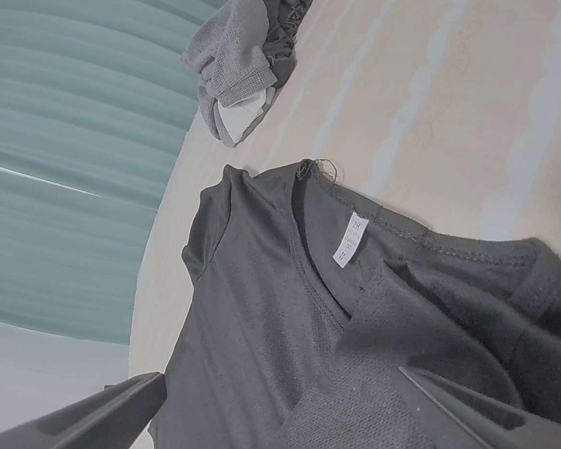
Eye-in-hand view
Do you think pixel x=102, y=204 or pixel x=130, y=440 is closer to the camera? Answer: pixel x=130, y=440
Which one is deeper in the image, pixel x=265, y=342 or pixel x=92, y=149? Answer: pixel x=92, y=149
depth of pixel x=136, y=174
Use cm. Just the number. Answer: 150
